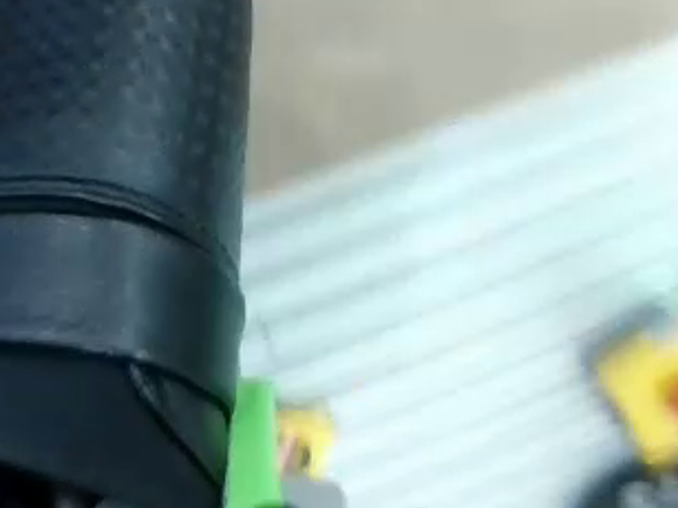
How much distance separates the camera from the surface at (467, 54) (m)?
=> 0.342 metres
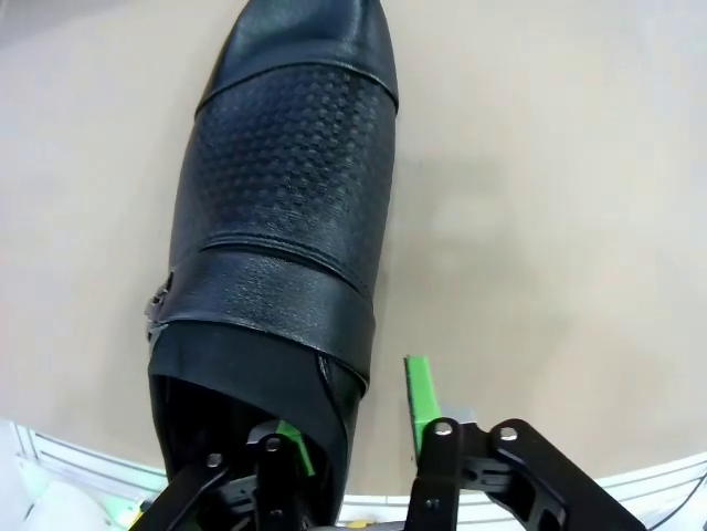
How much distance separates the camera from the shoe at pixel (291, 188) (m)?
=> 0.131 metres
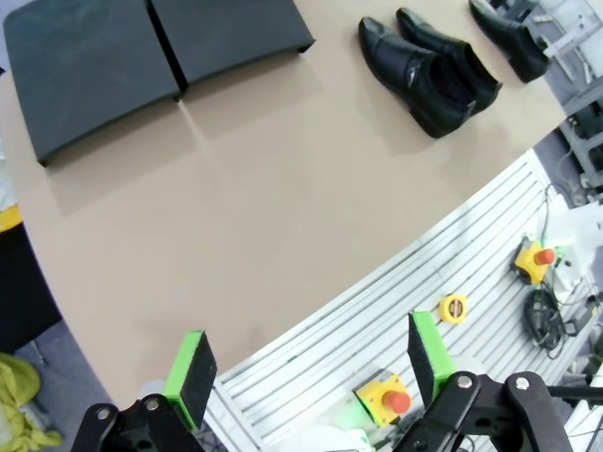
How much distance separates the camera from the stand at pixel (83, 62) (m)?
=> 0.389 metres
